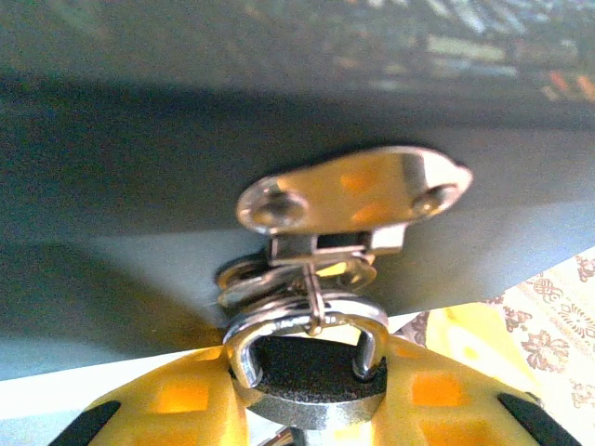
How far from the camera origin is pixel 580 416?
1.797ft

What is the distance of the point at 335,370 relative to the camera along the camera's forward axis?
0.240ft

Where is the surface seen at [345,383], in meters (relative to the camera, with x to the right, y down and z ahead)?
(0.009, 0.032, 0.072)

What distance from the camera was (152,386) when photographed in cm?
6.5

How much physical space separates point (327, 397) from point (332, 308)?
0.068 feet

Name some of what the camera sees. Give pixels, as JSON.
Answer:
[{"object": "metal hasp", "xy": [353, 190]}]

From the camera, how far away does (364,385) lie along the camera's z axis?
0.229ft

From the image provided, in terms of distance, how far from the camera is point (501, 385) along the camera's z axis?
0.065m

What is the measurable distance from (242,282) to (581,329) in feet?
2.314

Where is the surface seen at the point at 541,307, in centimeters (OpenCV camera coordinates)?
(40.9, 14.2, 60.8)

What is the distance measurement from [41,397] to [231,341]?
1.105 ft

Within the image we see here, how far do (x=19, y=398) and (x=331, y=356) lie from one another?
34.1cm

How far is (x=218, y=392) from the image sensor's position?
0.210 feet

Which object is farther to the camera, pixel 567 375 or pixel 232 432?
pixel 567 375

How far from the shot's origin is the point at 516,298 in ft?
2.079

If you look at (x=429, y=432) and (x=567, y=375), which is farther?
(x=567, y=375)

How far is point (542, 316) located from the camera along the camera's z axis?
0.604 metres

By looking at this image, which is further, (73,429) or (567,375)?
(567,375)
